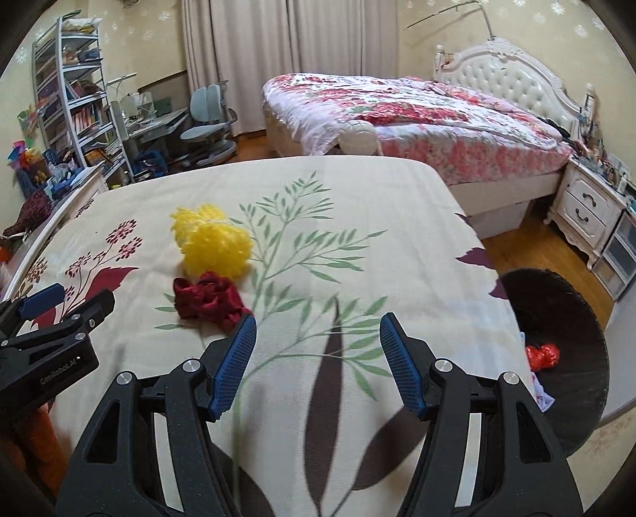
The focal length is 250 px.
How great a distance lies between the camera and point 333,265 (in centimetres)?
19.7

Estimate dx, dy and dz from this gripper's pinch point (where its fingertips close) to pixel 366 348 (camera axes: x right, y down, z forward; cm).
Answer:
(2.9, 2.2, 1.6)

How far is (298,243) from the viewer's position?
0.716 feet

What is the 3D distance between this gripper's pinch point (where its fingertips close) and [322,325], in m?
0.031

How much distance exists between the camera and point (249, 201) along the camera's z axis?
0.278 meters

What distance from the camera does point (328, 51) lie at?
2.089m

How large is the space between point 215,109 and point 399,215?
8.033 ft

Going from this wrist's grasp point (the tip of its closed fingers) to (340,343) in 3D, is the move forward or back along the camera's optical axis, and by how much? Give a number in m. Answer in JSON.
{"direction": "forward", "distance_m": 0.020}

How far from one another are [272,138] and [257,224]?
79.99 inches

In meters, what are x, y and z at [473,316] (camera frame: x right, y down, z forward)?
(0.117, 0.045, 0.156)

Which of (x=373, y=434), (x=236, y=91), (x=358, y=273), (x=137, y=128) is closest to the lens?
(x=373, y=434)

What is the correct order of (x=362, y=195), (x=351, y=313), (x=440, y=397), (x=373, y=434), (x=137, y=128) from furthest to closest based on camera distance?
(x=137, y=128), (x=362, y=195), (x=351, y=313), (x=373, y=434), (x=440, y=397)

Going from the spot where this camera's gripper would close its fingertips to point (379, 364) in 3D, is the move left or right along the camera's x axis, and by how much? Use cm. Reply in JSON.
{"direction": "right", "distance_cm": 3.6}

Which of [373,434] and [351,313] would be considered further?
[351,313]

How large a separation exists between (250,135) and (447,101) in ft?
7.476

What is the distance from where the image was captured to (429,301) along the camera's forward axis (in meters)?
0.168

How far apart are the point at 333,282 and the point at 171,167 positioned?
2664mm

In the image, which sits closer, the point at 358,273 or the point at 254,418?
the point at 254,418

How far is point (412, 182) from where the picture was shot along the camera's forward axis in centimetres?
29.9

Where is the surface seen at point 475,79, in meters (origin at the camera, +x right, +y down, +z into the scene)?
(1.554, -1.755, 1.574)

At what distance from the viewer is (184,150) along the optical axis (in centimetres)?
228.5

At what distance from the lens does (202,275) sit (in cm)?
15.7

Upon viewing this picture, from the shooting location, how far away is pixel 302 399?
123 mm

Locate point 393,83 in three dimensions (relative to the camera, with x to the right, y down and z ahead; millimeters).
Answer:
(681, -1584, 1766)

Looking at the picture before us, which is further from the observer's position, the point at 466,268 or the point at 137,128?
the point at 137,128

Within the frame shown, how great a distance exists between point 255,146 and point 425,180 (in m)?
2.451

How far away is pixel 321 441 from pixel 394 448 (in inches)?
1.59
